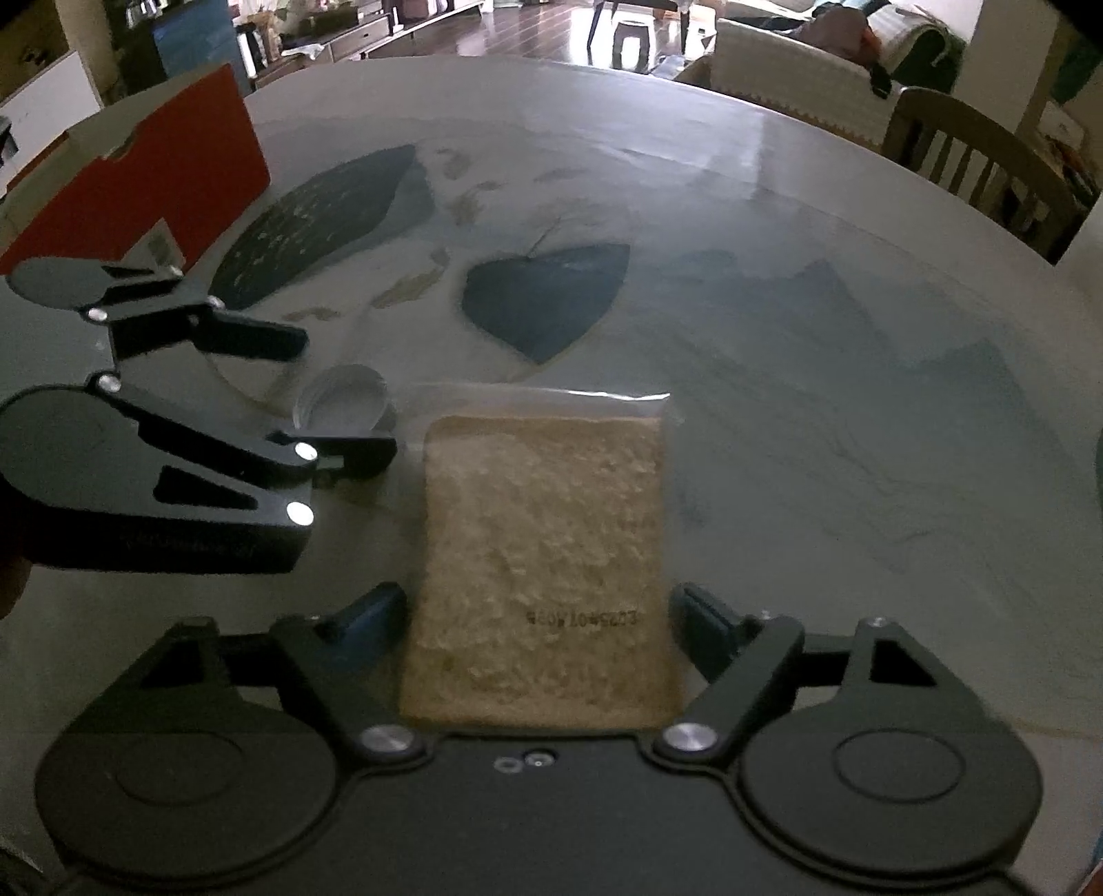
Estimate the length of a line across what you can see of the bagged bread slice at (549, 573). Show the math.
Actual size ≈ 6.7 cm
Opposite edges: (423, 571), (662, 575)
Size in the image = √((662 − 423)² + (575 − 571)²) = 239 px
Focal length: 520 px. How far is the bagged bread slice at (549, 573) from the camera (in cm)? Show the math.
Distance from the camera = focal length × actual size ÷ size in the image = 520 × 6.7 ÷ 239 = 14.6 cm
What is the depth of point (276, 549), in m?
0.113
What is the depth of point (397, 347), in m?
0.216
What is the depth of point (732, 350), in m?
0.215
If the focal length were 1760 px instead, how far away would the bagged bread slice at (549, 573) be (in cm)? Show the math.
Distance from the camera = focal length × actual size ÷ size in the image = 1760 × 6.7 ÷ 239 = 49.3 cm
